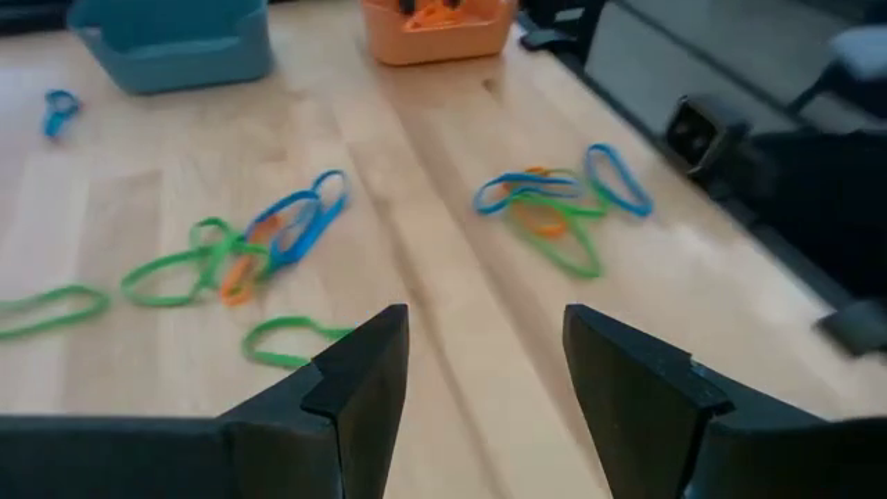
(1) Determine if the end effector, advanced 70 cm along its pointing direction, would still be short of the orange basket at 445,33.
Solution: no
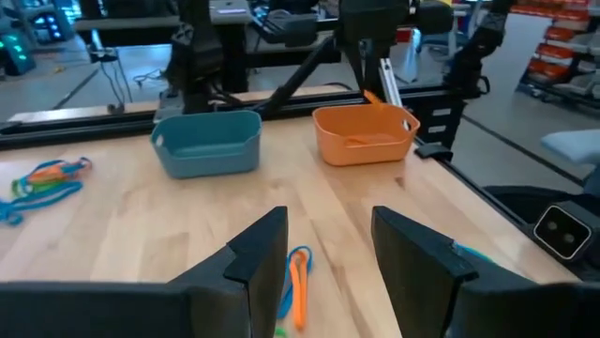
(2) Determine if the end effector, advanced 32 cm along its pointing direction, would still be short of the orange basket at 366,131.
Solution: yes
